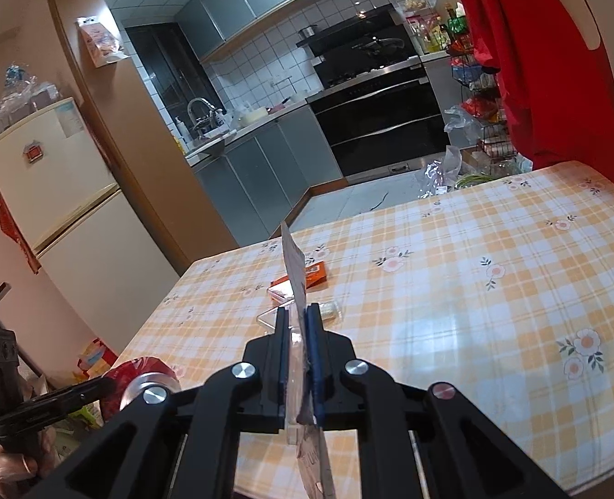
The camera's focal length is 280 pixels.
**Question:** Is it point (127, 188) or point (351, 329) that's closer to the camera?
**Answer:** Closer: point (351, 329)

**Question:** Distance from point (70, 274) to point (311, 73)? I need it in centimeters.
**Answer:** I'd say 243.4 centimeters.

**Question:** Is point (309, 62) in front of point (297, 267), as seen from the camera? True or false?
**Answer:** false

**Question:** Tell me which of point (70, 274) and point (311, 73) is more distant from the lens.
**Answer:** Point (311, 73) is further.

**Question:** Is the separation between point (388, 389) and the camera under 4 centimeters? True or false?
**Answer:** false

